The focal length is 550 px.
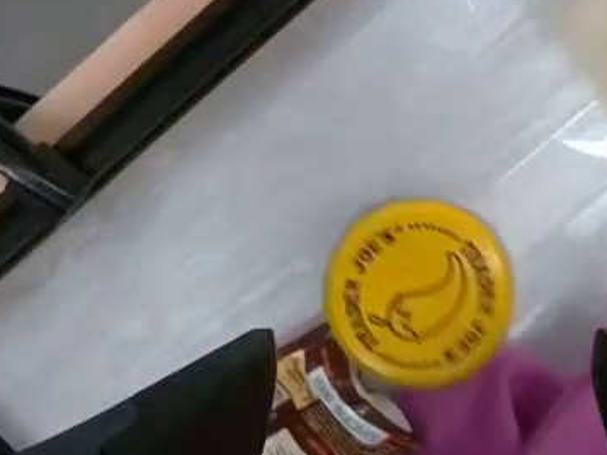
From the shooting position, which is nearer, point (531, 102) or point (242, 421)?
point (242, 421)

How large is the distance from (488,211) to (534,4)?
0.091m

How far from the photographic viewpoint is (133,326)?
268 millimetres

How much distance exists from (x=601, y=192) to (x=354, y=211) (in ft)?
0.363

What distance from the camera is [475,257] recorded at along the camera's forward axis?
8.69 inches

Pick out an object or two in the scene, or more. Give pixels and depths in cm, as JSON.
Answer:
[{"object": "yellow-lidded spice jar", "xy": [420, 291], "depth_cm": 22.5}, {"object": "flat brown packet", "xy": [327, 443], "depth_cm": 23.3}]

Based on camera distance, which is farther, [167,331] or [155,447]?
[167,331]

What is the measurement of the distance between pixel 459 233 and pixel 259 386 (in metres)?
0.150

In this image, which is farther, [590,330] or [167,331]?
[167,331]

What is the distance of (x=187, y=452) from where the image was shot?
6.9 cm

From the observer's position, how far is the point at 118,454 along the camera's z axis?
2.41 inches

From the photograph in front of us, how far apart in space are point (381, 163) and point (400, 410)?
0.109 meters

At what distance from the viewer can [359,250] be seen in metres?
0.234

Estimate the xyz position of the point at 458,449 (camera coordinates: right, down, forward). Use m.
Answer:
(0.063, 0.090, 0.212)

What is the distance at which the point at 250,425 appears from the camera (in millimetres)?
90

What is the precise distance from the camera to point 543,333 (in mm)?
236

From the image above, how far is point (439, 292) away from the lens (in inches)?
8.79

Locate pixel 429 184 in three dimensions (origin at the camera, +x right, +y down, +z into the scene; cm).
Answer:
(5.6, -1.9, 24.2)
